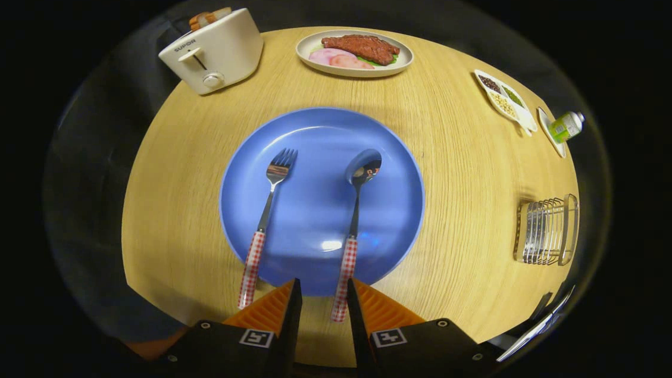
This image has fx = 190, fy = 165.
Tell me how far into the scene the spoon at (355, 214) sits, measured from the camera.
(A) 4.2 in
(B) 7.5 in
(B) 7.5 in
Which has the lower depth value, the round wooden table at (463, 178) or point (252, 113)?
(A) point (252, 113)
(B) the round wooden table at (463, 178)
(B) the round wooden table at (463, 178)
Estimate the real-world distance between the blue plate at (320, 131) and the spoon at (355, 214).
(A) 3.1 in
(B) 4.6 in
(B) 4.6 in
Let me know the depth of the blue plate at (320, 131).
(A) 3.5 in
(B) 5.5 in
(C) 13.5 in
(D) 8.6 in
(D) 8.6 in
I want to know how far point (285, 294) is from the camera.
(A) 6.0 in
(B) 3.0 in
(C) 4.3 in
(C) 4.3 in
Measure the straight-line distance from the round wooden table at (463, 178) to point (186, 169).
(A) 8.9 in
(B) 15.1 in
(B) 15.1 in
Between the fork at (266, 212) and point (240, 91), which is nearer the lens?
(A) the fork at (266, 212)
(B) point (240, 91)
(A) the fork at (266, 212)
